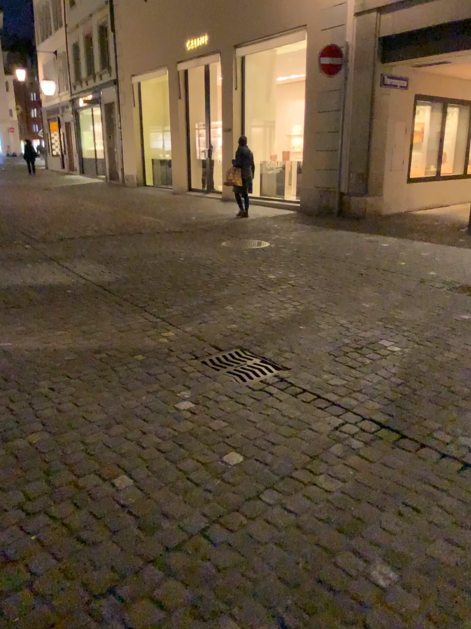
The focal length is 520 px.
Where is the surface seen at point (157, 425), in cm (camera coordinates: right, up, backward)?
(-39, -59, -259)

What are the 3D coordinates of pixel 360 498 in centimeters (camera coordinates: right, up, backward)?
(49, -75, -203)

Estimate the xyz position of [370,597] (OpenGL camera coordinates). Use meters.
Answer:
(0.41, -0.87, -1.56)

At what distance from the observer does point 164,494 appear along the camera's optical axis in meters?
2.05

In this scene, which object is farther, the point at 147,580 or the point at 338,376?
the point at 338,376

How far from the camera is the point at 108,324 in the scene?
4.08m

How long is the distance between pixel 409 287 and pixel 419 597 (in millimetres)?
3732

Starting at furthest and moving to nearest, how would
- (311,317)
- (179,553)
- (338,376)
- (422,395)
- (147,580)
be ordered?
1. (311,317)
2. (338,376)
3. (422,395)
4. (179,553)
5. (147,580)

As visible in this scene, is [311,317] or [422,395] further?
[311,317]

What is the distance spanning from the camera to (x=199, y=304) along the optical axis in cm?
458

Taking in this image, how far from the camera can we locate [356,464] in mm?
2268

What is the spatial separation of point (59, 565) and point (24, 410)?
1208mm

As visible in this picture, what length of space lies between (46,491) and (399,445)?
156cm

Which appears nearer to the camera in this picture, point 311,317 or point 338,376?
point 338,376

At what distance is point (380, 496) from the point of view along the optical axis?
2047mm

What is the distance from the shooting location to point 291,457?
2320mm

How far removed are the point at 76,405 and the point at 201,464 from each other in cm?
89

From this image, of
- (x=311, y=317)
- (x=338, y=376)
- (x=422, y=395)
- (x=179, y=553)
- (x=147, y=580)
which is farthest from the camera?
(x=311, y=317)

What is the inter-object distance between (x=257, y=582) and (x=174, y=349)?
2.14m

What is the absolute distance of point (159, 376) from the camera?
3.19m

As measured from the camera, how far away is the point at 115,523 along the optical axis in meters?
1.88

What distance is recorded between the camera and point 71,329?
13.0ft

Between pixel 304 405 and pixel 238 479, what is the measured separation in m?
0.78
